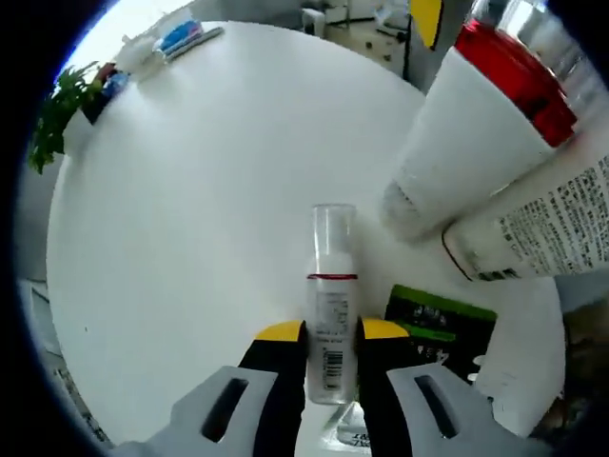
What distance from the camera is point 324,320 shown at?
90mm

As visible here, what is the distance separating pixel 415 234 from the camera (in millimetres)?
102

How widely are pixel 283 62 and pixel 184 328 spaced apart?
0.243m

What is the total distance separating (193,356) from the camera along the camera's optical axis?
0.291 ft

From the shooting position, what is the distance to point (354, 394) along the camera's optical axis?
0.081 metres

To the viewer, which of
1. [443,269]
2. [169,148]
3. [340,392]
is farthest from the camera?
[169,148]

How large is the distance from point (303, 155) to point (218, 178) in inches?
2.25

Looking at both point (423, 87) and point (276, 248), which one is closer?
point (276, 248)

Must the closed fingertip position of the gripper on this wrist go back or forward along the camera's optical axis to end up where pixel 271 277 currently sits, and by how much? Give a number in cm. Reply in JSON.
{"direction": "back", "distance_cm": 2.3}

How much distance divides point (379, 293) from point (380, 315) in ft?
0.039

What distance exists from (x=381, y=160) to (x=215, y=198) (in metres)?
0.106

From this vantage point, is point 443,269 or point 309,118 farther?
point 309,118

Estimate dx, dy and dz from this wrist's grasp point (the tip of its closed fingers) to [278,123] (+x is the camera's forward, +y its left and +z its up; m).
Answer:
(0.000, 0.030, 0.128)

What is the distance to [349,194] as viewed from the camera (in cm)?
11.2

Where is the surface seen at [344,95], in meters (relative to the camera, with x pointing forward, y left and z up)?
(0.131, -0.017, 0.109)

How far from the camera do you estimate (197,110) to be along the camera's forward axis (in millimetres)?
132

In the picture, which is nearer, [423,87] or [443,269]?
[443,269]

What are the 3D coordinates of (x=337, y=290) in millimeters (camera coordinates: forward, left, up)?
(92, -6, -27)

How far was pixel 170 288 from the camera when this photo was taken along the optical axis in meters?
0.098

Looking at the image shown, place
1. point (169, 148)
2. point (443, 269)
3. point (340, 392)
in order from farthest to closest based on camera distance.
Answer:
point (169, 148)
point (443, 269)
point (340, 392)

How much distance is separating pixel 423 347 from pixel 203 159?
0.188m

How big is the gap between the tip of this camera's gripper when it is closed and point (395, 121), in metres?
0.145

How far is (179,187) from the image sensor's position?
4.49 inches

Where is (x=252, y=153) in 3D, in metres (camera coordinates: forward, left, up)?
(0.118, 0.046, 0.052)

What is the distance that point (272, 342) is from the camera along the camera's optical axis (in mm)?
80

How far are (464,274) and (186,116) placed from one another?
0.256 meters

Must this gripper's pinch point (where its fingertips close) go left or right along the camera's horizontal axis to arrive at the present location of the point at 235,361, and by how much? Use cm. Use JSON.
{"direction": "left", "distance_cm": 4.8}
